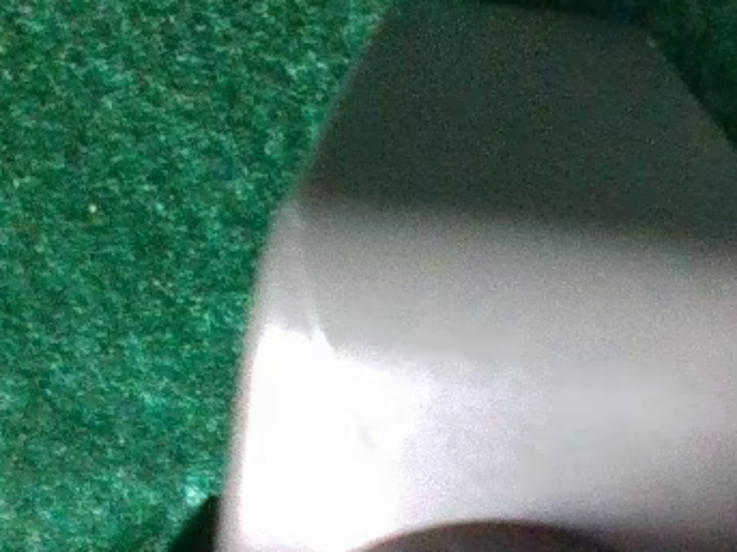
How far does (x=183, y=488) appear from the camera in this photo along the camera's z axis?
191 mm

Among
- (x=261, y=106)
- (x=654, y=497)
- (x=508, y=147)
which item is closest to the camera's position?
(x=654, y=497)

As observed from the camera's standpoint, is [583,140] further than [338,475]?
Yes

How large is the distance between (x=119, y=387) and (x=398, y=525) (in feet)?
0.38

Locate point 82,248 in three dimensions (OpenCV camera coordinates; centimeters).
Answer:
(-3.9, -0.4, 17.9)

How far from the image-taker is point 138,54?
6.66 inches

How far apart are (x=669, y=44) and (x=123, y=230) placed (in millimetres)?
77

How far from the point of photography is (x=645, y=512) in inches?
2.99

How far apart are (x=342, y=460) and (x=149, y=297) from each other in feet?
0.36

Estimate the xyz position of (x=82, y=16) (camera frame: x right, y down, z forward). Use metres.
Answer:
(-0.037, -0.033, 0.168)

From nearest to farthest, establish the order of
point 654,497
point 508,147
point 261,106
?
point 654,497, point 508,147, point 261,106

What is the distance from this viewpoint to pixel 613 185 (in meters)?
0.09

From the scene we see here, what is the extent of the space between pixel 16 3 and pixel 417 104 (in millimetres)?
80

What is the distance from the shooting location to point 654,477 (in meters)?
0.08

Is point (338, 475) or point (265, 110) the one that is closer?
point (338, 475)

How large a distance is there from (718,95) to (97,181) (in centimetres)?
8.2

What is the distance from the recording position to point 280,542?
77mm

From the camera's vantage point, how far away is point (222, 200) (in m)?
0.17

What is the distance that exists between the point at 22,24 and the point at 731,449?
0.399 feet

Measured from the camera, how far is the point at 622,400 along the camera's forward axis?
0.08m

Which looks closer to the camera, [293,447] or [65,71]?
[293,447]

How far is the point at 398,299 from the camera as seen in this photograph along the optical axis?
77 millimetres

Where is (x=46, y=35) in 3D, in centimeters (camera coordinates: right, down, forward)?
(-4.2, -3.1, 17.0)
